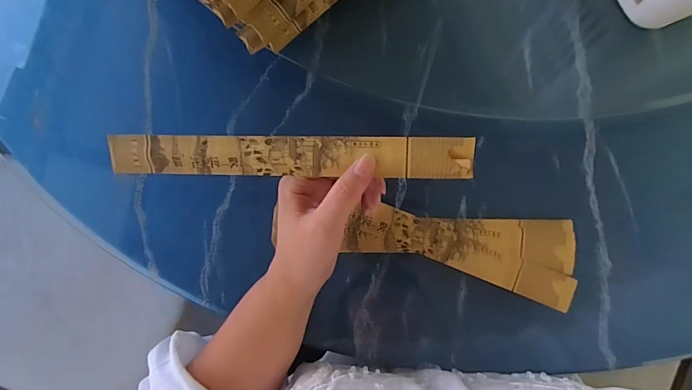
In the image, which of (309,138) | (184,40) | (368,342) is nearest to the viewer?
(309,138)

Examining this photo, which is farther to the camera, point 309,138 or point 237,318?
point 237,318

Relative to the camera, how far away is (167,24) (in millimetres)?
410

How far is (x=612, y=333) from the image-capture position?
0.340m

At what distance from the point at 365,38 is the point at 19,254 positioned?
29.62 inches

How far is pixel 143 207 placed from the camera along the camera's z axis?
38.7 centimetres

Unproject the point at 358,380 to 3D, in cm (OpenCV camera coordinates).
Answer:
(0.9, 13.6, 28.7)

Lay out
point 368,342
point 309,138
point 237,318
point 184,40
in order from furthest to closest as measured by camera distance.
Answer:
point 184,40
point 368,342
point 237,318
point 309,138

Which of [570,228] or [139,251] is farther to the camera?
[139,251]

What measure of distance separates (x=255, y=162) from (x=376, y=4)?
0.223 metres

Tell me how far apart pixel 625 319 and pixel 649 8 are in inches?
10.28

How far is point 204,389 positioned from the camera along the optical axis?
0.995ft

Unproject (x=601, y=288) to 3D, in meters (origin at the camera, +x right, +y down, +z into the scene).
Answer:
(0.228, 0.084, 0.350)

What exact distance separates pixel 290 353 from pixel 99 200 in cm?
23.7

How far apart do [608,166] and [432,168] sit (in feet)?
0.682

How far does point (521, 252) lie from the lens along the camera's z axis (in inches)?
13.41

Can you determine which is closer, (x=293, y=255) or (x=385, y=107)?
(x=293, y=255)

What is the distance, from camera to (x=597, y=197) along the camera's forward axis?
35.7 centimetres

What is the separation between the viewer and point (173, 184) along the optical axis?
0.380m

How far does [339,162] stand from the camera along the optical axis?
270mm

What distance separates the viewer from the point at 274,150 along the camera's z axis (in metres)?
0.275

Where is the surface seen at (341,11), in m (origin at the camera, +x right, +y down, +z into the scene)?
(-0.004, -0.185, 0.396)

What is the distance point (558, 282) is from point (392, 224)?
0.149 metres
